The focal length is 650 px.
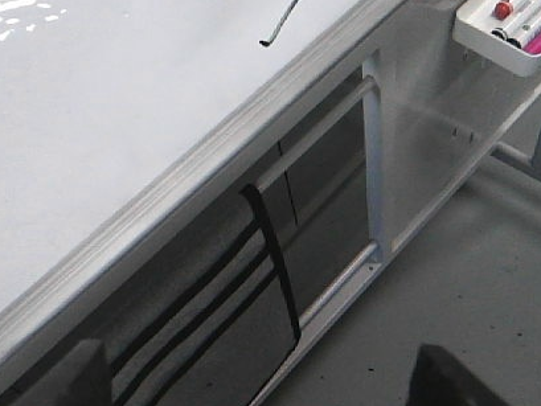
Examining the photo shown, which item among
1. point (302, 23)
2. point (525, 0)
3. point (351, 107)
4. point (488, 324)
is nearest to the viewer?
point (302, 23)

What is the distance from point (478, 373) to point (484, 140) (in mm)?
443

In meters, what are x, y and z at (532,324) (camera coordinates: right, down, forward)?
(0.446, 0.207, 1.126)

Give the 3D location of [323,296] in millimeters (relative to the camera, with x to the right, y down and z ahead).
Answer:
(58, 102, 711)

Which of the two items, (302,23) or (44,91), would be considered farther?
(302,23)

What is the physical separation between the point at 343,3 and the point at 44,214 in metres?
0.213

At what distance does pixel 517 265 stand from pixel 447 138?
55.6 centimetres

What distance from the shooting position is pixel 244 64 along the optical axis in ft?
1.197

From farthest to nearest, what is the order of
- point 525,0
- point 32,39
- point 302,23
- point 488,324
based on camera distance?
point 488,324 → point 525,0 → point 302,23 → point 32,39

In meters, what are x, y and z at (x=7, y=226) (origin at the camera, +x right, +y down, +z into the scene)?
(-0.125, 0.011, 0.309)

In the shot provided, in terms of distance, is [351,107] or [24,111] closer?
[24,111]

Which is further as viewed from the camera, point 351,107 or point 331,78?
point 351,107

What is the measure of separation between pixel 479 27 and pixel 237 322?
1.075ft

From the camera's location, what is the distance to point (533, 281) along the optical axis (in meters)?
1.169

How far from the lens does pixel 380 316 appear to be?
1164 millimetres

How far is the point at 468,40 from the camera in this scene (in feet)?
1.895

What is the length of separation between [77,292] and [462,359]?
0.912 m

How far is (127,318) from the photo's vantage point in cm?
43.6

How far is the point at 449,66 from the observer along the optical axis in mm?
625

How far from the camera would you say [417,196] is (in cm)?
75.4

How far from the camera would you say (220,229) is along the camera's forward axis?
464 mm

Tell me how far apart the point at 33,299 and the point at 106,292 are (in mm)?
46

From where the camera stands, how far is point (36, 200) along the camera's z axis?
1.031 feet
